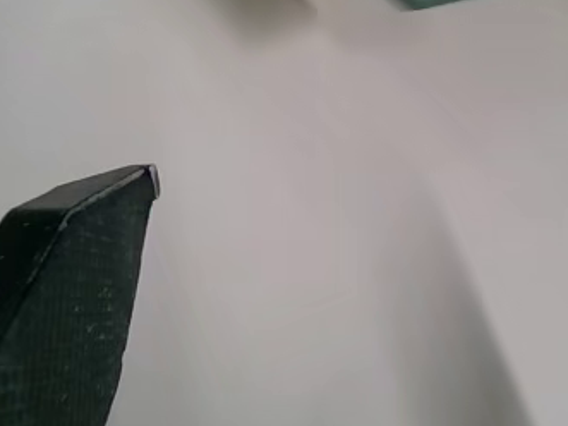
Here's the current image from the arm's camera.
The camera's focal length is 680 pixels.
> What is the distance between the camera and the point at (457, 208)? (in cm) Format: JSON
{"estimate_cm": 15.6}
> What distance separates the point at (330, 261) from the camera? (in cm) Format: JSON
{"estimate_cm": 15.0}
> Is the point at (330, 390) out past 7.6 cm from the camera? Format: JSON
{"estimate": true}
